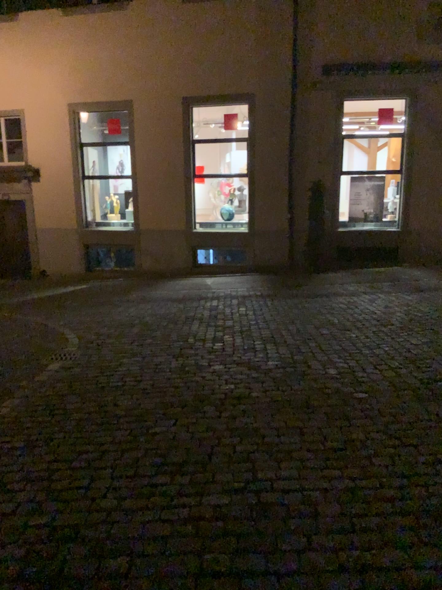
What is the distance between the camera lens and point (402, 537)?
231 centimetres

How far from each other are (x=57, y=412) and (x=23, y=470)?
974mm

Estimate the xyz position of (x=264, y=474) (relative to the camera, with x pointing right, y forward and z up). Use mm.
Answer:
(266, 2936, -1108)

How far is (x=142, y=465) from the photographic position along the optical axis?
3.14 meters

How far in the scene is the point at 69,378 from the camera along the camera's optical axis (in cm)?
498

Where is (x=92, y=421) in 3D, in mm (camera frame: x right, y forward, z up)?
(-1010, 3889, -1050)

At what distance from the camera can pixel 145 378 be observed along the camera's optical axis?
16.1 feet

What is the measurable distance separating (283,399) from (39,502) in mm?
2089

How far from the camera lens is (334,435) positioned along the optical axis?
3410 mm

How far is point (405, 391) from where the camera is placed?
4109mm

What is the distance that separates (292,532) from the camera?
2.39 meters

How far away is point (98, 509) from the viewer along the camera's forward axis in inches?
105

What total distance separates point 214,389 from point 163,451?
1.22 meters

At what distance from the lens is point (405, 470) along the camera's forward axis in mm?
2898

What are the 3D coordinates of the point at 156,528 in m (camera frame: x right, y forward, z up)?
(-0.32, 2.49, -1.21)

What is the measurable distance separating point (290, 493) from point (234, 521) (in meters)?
0.39
